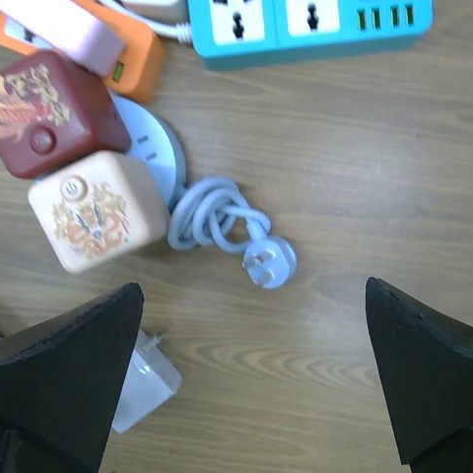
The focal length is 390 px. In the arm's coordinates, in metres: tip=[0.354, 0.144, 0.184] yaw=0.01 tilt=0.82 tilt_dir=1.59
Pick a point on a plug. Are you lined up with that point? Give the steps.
Plug: pixel (269, 261)
Spot straight below the gripper: (261, 256)
Offset right in the image ≈ 0.006 m
Offset up in the image ≈ -0.003 m
Image right, in the arm's axes = (cos(yaw), sin(yaw)) = (cos(0.01), sin(0.01)) = (1.000, 0.010)
Image up, in the arm's axes = (-sin(yaw), cos(yaw)) = (-0.010, 1.000)
Move = offset right * image right + offset up * image up = 0.006 * (1.000, 0.010) + (-0.003) * (-0.010, 1.000) = (0.006, -0.003) m
Target = tip + move = (0.354, 0.144) + (0.006, -0.003) = (0.360, 0.141) m
Length of the move = sqrt(0.006^2 + (-0.003)^2) = 0.007 m
Lined up (within 0.02 m)? 0.007 < 0.02, so yes
